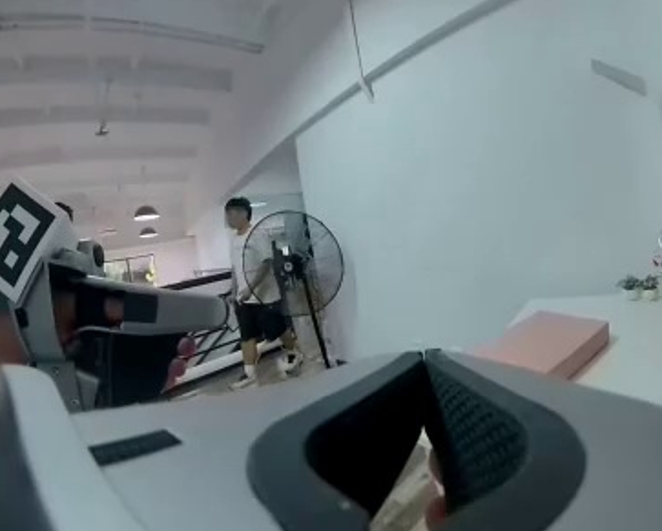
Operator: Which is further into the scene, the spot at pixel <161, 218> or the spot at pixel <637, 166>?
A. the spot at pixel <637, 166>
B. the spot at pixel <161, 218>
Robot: B. the spot at pixel <161, 218>
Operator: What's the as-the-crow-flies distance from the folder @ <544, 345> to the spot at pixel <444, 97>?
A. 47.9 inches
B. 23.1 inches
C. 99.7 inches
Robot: A. 47.9 inches
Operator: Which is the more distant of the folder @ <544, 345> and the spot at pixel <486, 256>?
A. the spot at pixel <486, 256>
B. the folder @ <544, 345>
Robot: A. the spot at pixel <486, 256>
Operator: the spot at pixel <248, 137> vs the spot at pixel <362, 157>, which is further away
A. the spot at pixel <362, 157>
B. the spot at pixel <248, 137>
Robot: B. the spot at pixel <248, 137>
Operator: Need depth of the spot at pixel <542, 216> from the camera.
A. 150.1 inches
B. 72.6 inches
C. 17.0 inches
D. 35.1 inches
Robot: D. 35.1 inches
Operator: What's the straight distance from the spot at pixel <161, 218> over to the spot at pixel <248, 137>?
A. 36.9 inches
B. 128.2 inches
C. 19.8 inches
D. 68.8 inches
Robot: B. 128.2 inches
